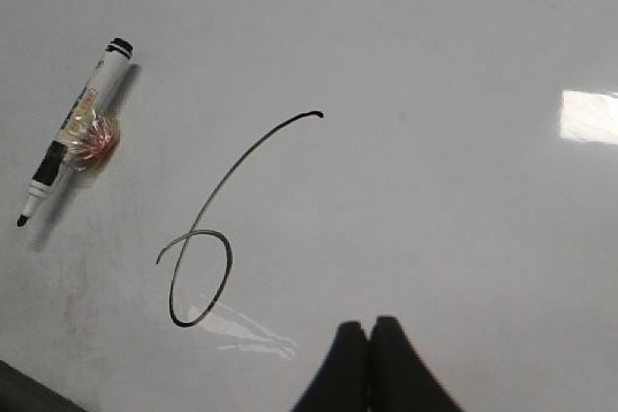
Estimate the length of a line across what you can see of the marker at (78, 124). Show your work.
Real span ≈ 13.9 cm
Edge pixels: (19, 225), (126, 43)
Span in the image = √((126 - 19)² + (225 - 43)²) = 211 px
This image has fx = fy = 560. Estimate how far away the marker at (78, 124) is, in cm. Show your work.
Depth = focal length · real span / span in the image = 560 · 13.9 / 211 = 36.9 cm
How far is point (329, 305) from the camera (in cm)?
28.4
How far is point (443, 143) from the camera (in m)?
0.288
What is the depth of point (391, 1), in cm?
33.4
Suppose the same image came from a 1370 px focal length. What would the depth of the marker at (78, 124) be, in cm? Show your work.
Depth = focal length · real span / span in the image = 1370 · 13.9 / 211 = 90.3 cm
